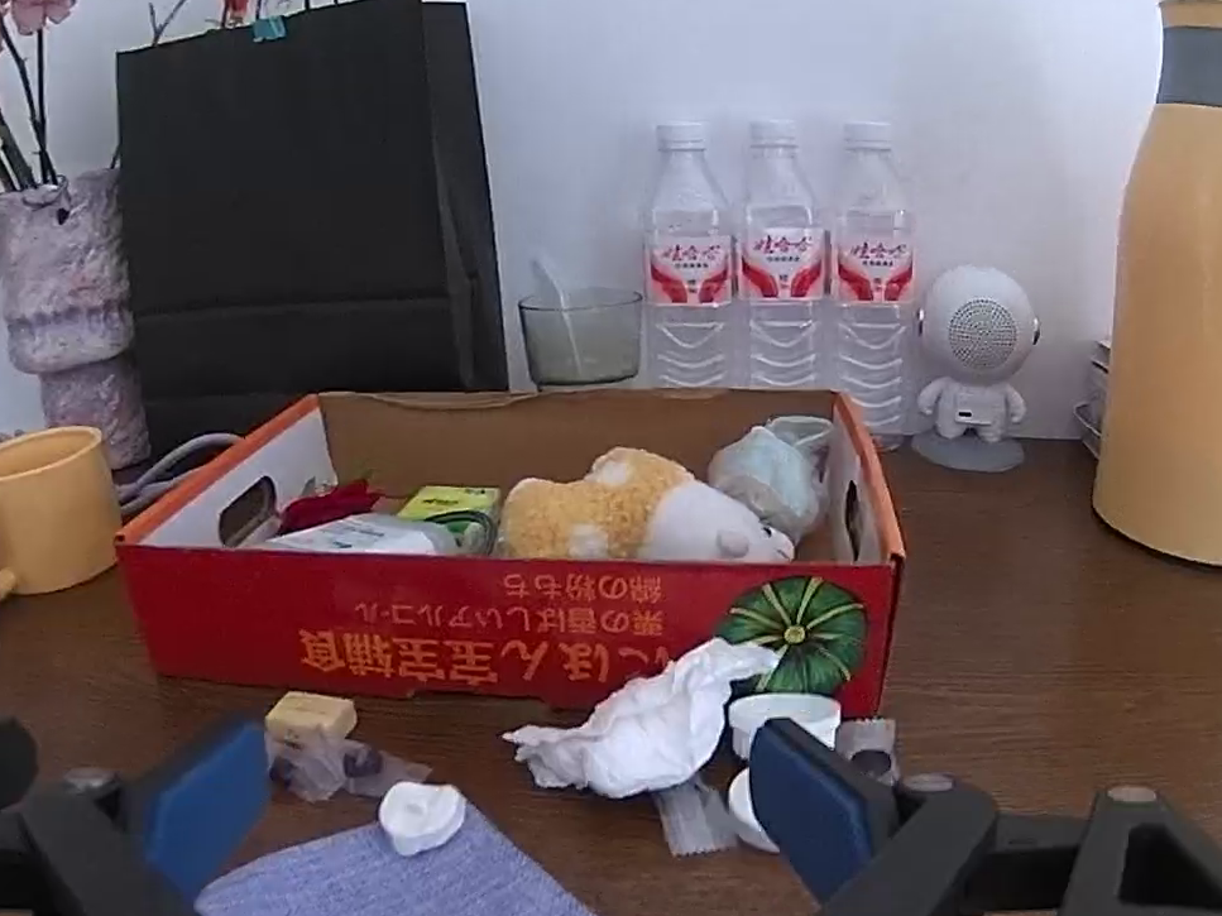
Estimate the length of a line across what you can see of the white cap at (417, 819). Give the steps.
Real size ≈ 2.9 cm
Edges: (378, 816), (463, 824)
Size in the image = √((463 - 378)² + (824 - 816)²) = 85 px
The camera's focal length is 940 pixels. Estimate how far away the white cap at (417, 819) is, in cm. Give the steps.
Depth = focal length · real size / size in the image = 940 · 2.9 / 85 = 32.1 cm
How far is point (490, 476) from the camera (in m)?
0.585
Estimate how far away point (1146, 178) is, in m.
0.412
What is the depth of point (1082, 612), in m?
0.400
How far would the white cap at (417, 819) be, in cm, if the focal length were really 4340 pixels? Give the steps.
Depth = focal length · real size / size in the image = 4340 · 2.9 / 85 = 148.1 cm
